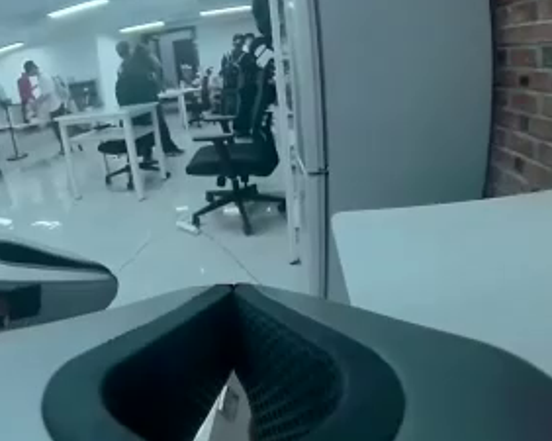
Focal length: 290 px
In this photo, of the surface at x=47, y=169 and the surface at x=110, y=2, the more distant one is the surface at x=47, y=169.
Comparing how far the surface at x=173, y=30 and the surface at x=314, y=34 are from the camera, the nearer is the surface at x=314, y=34.
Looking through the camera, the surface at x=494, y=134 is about 0.79 m away.
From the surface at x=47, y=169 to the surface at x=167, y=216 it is 2.38 m.
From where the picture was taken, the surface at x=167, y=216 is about 2.07 m away.
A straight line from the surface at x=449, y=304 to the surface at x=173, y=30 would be 3.87 m long.
